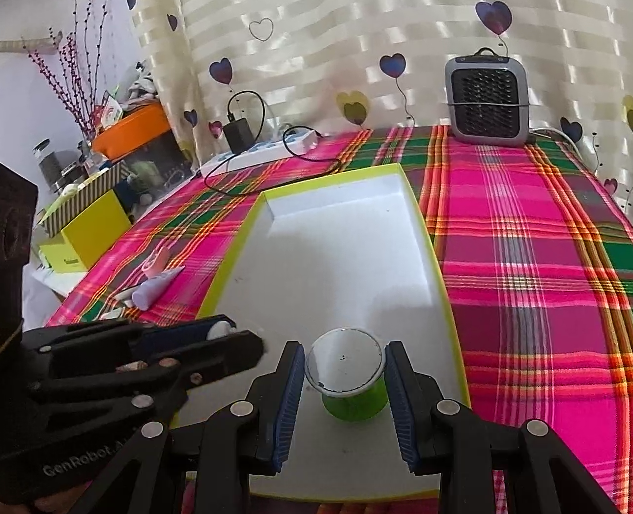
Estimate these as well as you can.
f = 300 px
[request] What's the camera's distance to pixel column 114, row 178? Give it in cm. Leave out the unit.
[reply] 49.8
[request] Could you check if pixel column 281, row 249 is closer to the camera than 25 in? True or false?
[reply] True
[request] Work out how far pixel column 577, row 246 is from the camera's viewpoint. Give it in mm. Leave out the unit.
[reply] 173
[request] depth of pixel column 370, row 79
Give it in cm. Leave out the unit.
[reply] 46.8
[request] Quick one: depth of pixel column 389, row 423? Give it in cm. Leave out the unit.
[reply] 12.8
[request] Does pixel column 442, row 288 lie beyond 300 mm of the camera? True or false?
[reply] False
